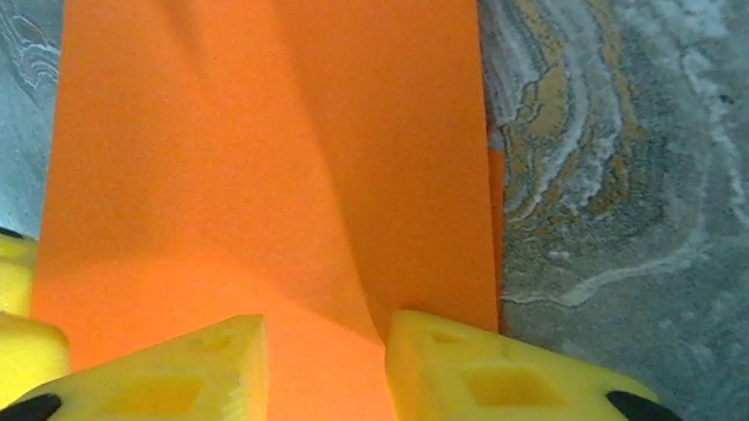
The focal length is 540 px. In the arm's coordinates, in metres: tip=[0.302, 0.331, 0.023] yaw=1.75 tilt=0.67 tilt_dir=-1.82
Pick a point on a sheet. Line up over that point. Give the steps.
Sheet: pixel (259, 51)
Where the gripper would land: (352, 324)
Gap right in the image ≈ -0.018 m
Gap up in the image ≈ 0.049 m
Image right, in the arm's axes = (cos(yaw), sin(yaw)) = (cos(1.75), sin(1.75)) = (-0.178, 0.984)
Image up, in the arm's axes = (-sin(yaw), cos(yaw)) = (-0.984, -0.178)
Move = gap right × image right + gap up × image up = -0.018 × (-0.178, 0.984) + 0.049 × (-0.984, -0.178) = (-0.045, -0.026) m
Goal = tip + move = (0.302, 0.331) + (-0.045, -0.026) = (0.257, 0.305) m
Distance to move = √((-0.045)² + (-0.026)²) = 0.052 m
Lined up before the move (within 0.02 m)? 0.052 ≥ 0.02, so no
